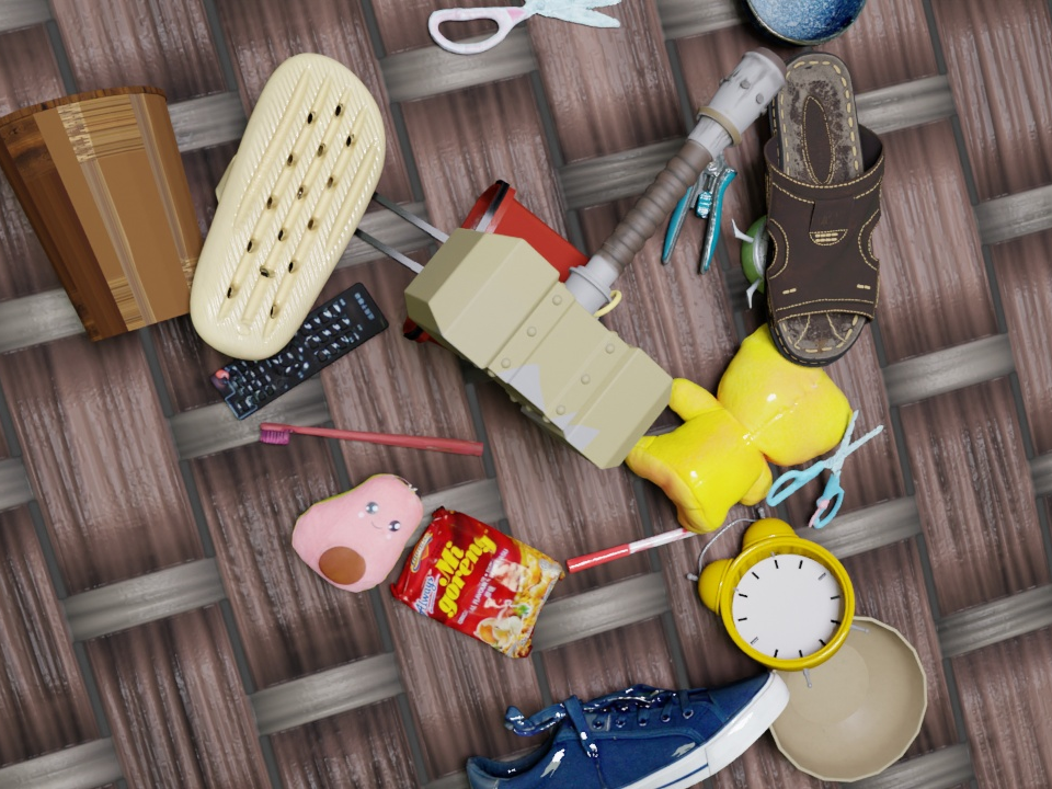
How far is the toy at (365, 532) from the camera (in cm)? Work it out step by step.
Edges: (397, 475), (325, 580)
True span parallel to the image plane ≈ 10.8 cm
Span in pixels = sqrt((397 - 325)^2 + (580 - 475)^2) = 127 px
Focal length ≈ 1010 px
Depth = focal length * true span / span in pixels = 1010 * 10.8 / 127 = 85.9 cm
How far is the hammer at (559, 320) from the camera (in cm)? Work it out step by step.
Edges: (771, 53), (503, 390)
True span parallel to the image plane ≈ 32.2 cm
Span in pixels = sqrt((771 - 503)^2 + (390 - 53)^2) = 431 px
Depth = focal length * true span / span in pixels = 1010 * 32.2 / 431 = 75.5 cm
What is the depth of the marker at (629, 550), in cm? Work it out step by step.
Edges: (566, 568), (687, 530)
True span parallel to the image plane ≈ 11.4 cm
Span in pixels = sqrt((687 - 566)^2 + (568 - 530)^2) = 127 px
Depth = focal length * true span / span in pixels = 1010 * 11.4 / 127 = 90.7 cm
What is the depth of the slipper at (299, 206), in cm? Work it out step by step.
Edges: (351, 71), (220, 353)
True span parallel to the image plane ≈ 25.2 cm
Span in pixels = sqrt((351 - 220)^2 + (353 - 71)^2) = 311 px
Depth = focal length * true span / span in pixels = 1010 * 25.2 / 311 = 81.8 cm
